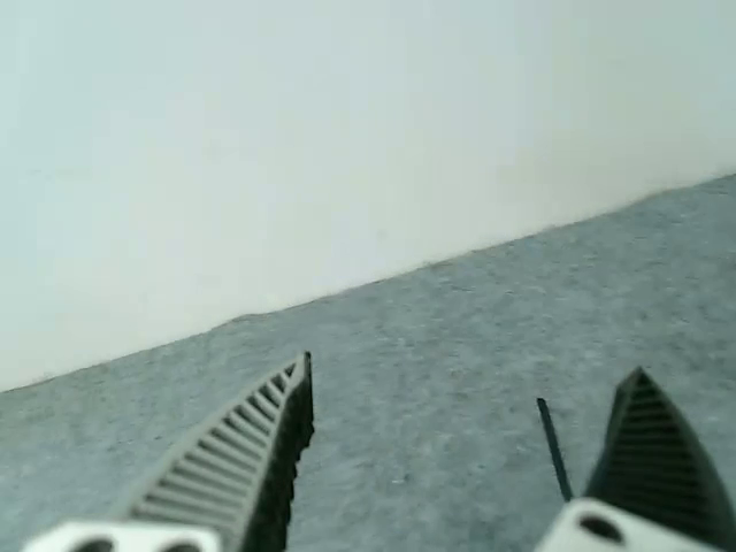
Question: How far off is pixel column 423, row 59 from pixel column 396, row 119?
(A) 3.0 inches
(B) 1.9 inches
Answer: (B)

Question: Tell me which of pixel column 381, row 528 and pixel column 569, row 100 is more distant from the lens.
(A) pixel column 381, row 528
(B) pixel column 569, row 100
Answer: (B)

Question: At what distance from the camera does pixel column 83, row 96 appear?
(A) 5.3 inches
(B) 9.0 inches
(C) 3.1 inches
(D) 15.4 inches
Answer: (D)

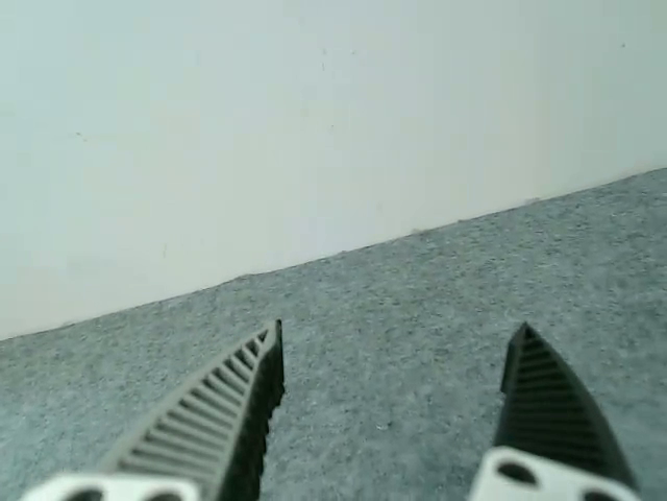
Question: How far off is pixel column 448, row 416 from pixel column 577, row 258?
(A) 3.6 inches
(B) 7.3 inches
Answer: (B)

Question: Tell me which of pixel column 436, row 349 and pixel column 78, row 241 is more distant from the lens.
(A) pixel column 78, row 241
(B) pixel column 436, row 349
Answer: (A)

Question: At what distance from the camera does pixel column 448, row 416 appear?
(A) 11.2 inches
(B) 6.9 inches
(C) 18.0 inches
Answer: (A)

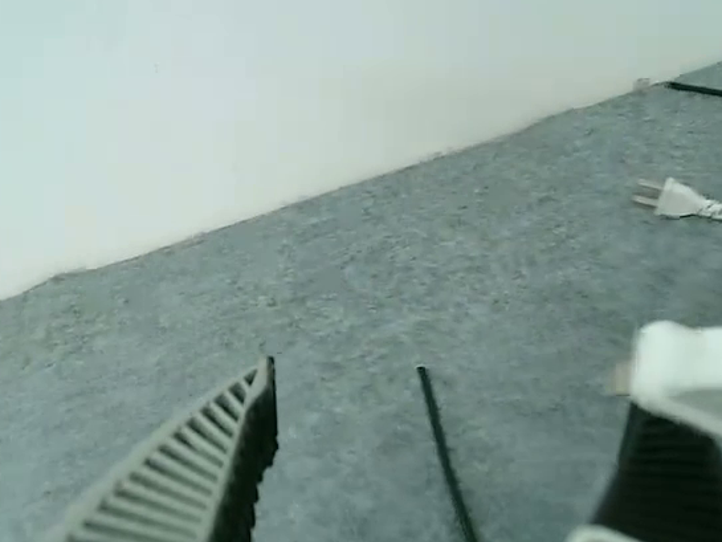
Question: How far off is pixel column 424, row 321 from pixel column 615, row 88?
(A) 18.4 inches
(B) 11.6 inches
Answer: (B)

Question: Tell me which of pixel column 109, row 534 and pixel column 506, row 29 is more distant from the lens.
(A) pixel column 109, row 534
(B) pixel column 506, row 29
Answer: (B)

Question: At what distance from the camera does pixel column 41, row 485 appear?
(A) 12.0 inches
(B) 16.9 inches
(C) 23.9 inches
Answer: (A)

